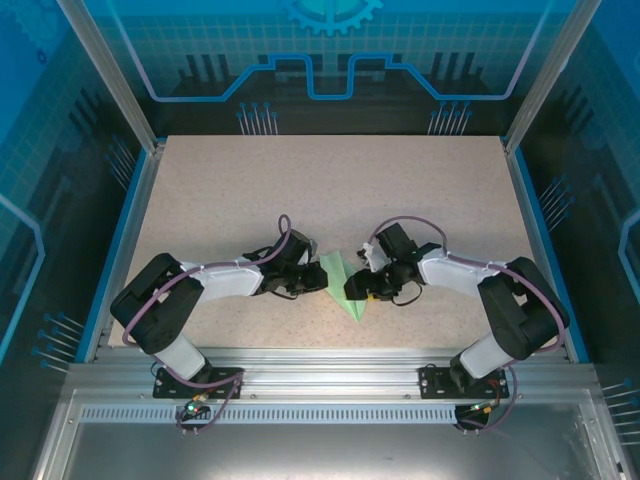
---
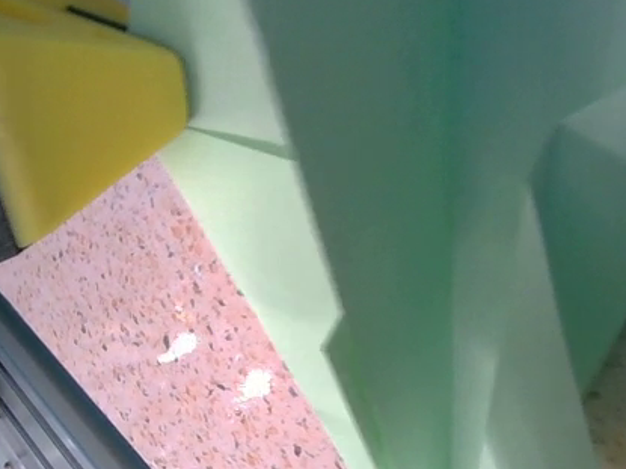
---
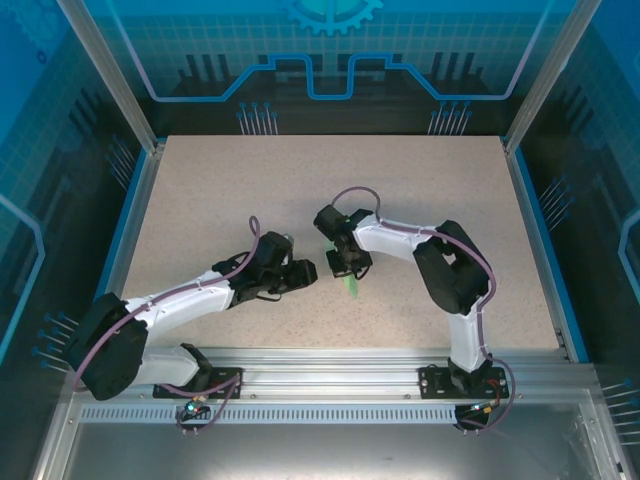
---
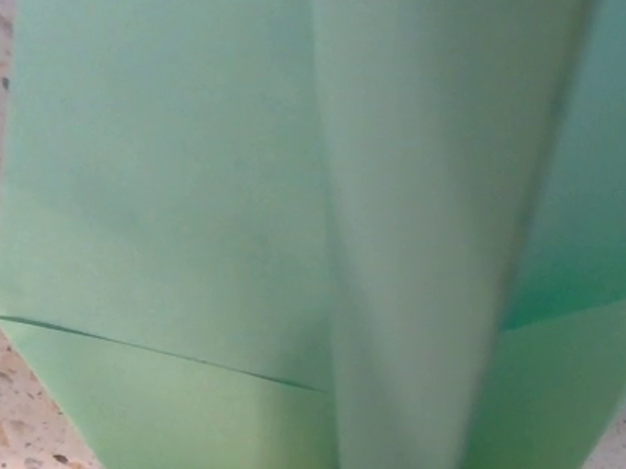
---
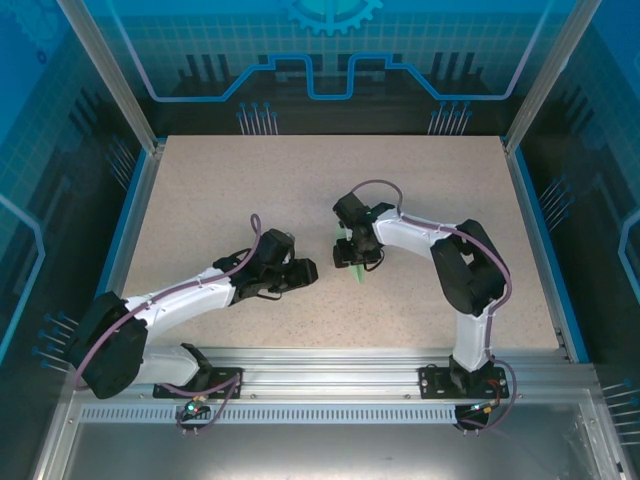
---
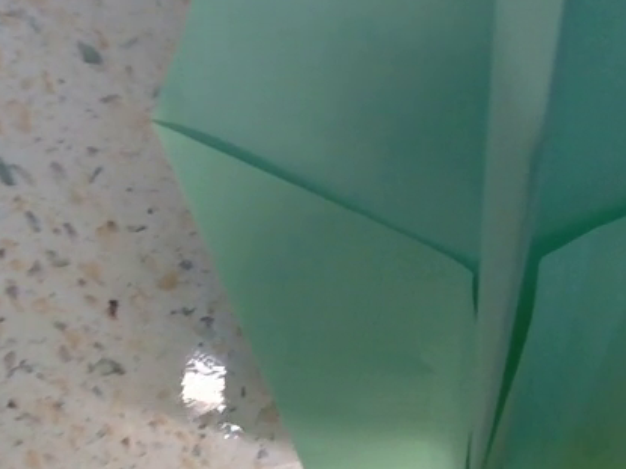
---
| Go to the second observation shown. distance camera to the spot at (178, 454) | 20 centimeters |
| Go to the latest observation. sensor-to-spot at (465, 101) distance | 9 centimeters |
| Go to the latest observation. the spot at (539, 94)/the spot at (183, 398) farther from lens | The spot at (183, 398) |
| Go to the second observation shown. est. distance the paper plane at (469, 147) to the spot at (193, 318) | 11 centimeters |
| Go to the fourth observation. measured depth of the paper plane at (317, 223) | 8 centimeters |
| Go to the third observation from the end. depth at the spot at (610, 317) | 8 centimeters |
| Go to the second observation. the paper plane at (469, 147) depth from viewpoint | 10 centimeters |
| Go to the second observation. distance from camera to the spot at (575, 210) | 9 centimeters |
